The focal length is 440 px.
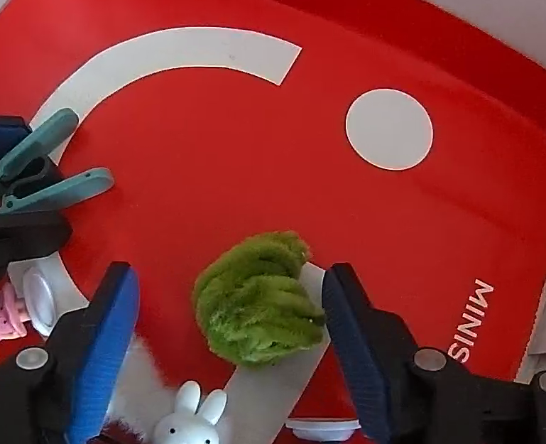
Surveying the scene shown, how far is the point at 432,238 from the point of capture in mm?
138

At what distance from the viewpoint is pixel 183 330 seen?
0.413 ft

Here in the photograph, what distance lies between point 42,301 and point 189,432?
55mm

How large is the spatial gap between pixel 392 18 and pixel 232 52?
62 mm

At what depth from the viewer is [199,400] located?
0.12 meters

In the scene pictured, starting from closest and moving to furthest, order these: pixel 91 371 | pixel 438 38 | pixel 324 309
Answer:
1. pixel 91 371
2. pixel 324 309
3. pixel 438 38

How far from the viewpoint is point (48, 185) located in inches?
4.99

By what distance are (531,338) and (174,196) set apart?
131 mm

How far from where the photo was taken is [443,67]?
5.91 inches

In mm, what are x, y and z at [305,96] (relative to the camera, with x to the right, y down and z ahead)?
(12, -44, 151)

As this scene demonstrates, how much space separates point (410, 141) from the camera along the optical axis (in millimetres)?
147

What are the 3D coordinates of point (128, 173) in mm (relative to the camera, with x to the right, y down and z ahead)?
(-48, -16, 140)

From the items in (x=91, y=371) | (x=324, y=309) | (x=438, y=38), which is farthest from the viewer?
(x=438, y=38)

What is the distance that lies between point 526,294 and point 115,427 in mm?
134

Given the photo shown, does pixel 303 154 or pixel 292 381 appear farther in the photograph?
pixel 303 154

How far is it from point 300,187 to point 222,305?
0.171 ft

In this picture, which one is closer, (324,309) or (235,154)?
(324,309)

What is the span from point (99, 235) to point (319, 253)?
70 millimetres

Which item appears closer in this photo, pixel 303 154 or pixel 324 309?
pixel 324 309

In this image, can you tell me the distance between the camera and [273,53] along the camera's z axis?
15.6 centimetres

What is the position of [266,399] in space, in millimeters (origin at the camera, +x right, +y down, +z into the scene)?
(-1, 52, 120)

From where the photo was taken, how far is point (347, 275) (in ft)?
0.36

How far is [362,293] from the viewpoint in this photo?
0.10 metres
